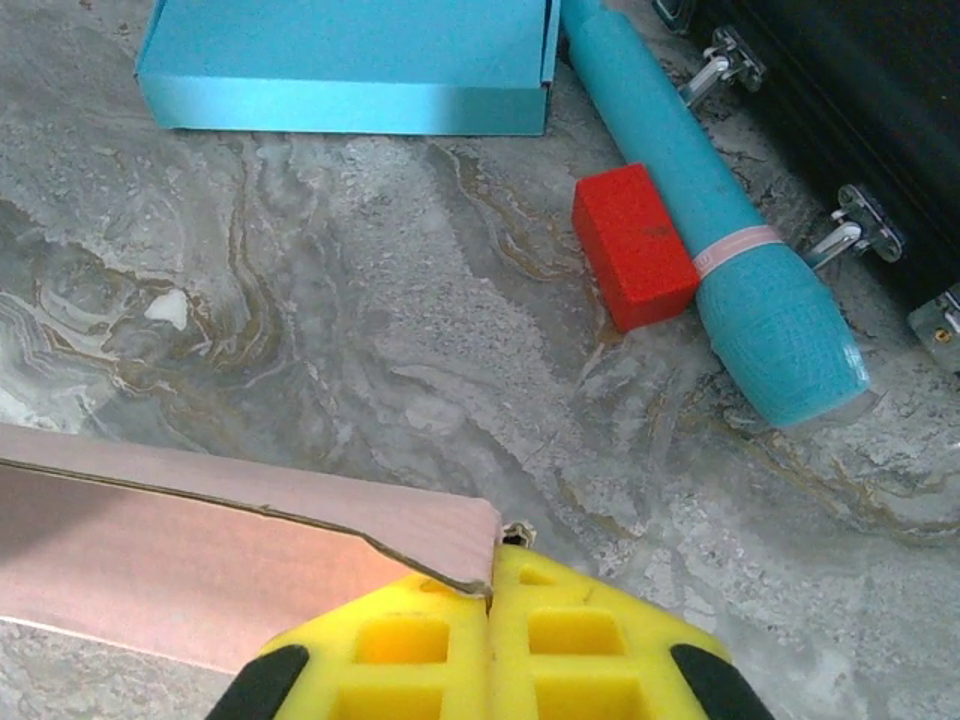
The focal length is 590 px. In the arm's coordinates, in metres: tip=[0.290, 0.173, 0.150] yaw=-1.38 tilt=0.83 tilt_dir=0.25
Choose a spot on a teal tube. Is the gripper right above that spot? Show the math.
Teal tube: pixel (705, 210)
Where the gripper would land: (513, 590)
Error right in the picture ≈ 0.082 m
Error up in the picture ≈ 0.135 m
Picture right, in the arm's axes = (cos(yaw), sin(yaw)) = (cos(-1.38), sin(-1.38)) = (0.190, -0.982)
Picture up, in the arm's axes = (-sin(yaw), cos(yaw)) = (0.982, 0.190)
Move = error right × picture right + error up × picture up = 0.082 × (0.190, -0.982) + 0.135 × (0.982, 0.190) = (0.148, -0.055) m
New position = tip + move = (0.290, 0.173) + (0.148, -0.055) = (0.438, 0.118) m
Distance to move = √(0.148² + (-0.055)²) = 0.158 m
Lined up (within 0.02 m)? 0.158 ≥ 0.02, so no
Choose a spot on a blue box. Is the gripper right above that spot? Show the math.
Blue box: pixel (347, 68)
Where the gripper would land: (513, 590)
Error right in the picture ≈ -0.066 m
Error up in the picture ≈ 0.226 m
Picture right, in the arm's axes = (cos(yaw), sin(yaw)) = (cos(-1.38), sin(-1.38)) = (0.190, -0.982)
Picture up, in the arm's axes = (-sin(yaw), cos(yaw)) = (0.982, 0.190)
Move = error right × picture right + error up × picture up = -0.066 × (0.190, -0.982) + 0.226 × (0.982, 0.190) = (0.209, 0.108) m
New position = tip + move = (0.290, 0.173) + (0.209, 0.108) = (0.499, 0.281) m
Distance to move = √(0.209² + 0.108²) = 0.235 m
Lined up (within 0.02 m)? 0.235 ≥ 0.02, so no
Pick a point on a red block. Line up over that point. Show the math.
Red block: pixel (638, 248)
Where the gripper would land: (513, 590)
Error right in the picture ≈ 0.055 m
Error up in the picture ≈ 0.124 m
Picture right, in the arm's axes = (cos(yaw), sin(yaw)) = (cos(-1.38), sin(-1.38)) = (0.190, -0.982)
Picture up, in the arm's axes = (-sin(yaw), cos(yaw)) = (0.982, 0.190)
Move = error right × picture right + error up × picture up = 0.055 × (0.190, -0.982) + 0.124 × (0.982, 0.190) = (0.132, -0.030) m
New position = tip + move = (0.290, 0.173) + (0.132, -0.030) = (0.422, 0.143) m
Distance to move = √(0.132² + (-0.030)²) = 0.135 m
Already lined up (within 0.02 m)? 0.135 ≥ 0.02, so no
